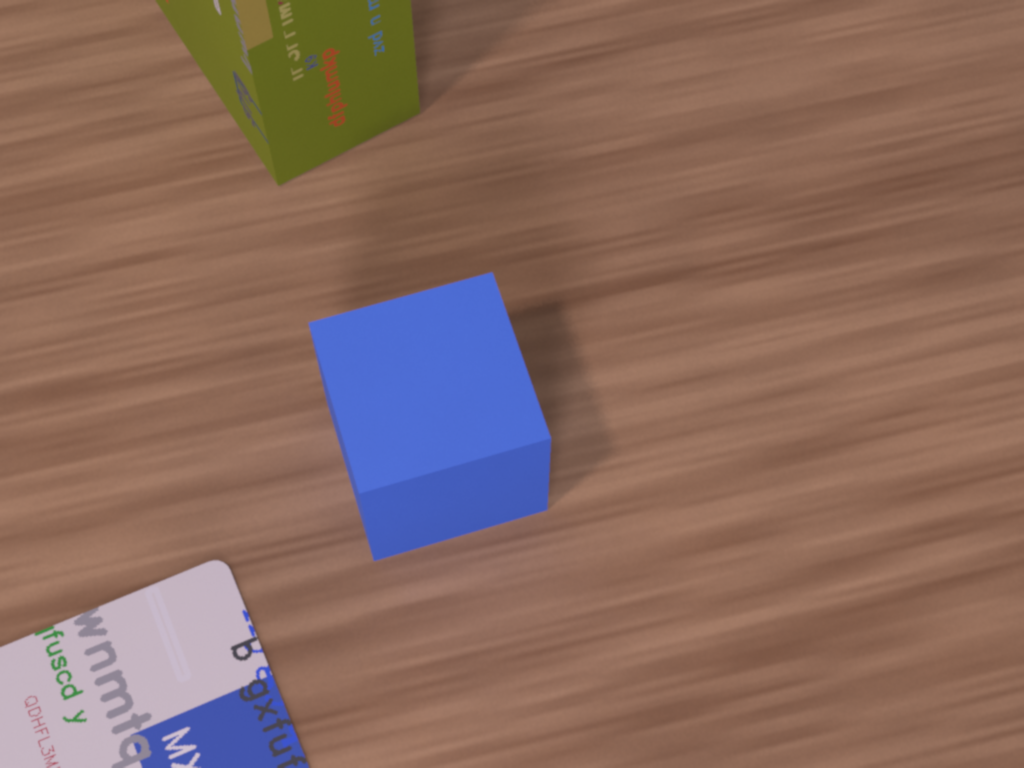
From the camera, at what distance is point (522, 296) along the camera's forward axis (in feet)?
1.16

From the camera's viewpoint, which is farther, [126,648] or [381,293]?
[381,293]

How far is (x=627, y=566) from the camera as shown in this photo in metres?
0.33

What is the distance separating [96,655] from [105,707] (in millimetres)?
10

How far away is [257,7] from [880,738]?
0.17 metres

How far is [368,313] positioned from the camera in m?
0.31

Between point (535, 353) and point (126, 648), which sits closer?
point (126, 648)

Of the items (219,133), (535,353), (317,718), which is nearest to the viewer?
(317,718)

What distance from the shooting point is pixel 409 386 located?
30.6cm

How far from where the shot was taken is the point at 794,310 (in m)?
0.35

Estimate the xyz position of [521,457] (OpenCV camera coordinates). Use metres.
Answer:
(0.002, 0.013, 0.305)

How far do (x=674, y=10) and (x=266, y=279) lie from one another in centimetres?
11.1

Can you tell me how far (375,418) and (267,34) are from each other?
7.7cm

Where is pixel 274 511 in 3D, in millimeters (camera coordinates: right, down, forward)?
(-46, 25, 333)

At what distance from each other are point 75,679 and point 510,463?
0.09m

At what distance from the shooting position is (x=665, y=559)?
0.33 m

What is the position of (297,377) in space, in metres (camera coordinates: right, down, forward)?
(-0.043, -0.001, 0.345)

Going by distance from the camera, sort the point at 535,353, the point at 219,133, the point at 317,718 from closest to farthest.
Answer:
the point at 317,718, the point at 535,353, the point at 219,133

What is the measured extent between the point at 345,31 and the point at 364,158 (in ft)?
0.13

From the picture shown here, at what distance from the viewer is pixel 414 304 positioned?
0.31 metres

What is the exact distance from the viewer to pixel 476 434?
30.2cm

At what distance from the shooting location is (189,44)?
1.226ft
